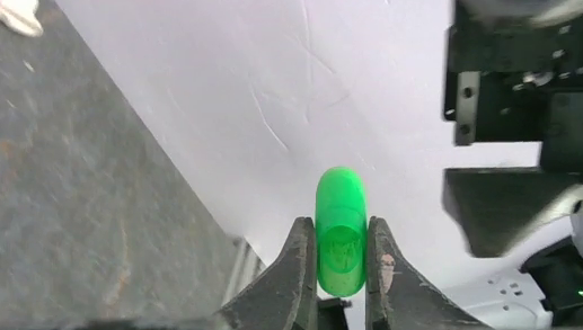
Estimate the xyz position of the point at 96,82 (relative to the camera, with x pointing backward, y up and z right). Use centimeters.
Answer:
(-62.2, 10.0, -23.4)

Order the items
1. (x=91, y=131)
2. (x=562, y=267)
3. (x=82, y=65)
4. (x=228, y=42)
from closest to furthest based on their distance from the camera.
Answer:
(x=562, y=267) → (x=91, y=131) → (x=82, y=65) → (x=228, y=42)

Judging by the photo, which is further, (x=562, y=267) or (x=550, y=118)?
(x=562, y=267)

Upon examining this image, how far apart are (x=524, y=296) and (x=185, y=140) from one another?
0.497 meters

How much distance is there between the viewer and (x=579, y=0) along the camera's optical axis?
0.161 meters

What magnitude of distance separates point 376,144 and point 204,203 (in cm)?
26.9

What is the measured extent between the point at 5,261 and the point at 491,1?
0.358 m

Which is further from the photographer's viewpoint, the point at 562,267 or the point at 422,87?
the point at 422,87

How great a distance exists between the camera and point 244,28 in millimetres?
678

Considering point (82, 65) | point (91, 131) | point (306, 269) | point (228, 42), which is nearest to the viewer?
point (306, 269)

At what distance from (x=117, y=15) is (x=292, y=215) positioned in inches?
14.65

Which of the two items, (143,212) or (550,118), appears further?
(143,212)

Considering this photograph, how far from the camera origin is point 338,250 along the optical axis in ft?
0.433

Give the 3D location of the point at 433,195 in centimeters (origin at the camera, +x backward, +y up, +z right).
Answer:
(-74.3, -4.8, 22.3)

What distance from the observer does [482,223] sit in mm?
193

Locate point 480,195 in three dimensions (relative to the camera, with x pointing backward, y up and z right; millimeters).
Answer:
(-214, -14, 87)

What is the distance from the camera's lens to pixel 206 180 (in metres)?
0.740

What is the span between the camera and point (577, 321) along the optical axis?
16.45 inches

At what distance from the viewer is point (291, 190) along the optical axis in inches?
29.53

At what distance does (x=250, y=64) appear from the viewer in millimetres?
692

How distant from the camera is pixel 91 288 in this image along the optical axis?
42.6 centimetres

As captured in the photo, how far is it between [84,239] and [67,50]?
26.3 cm

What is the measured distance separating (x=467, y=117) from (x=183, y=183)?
1.663 feet
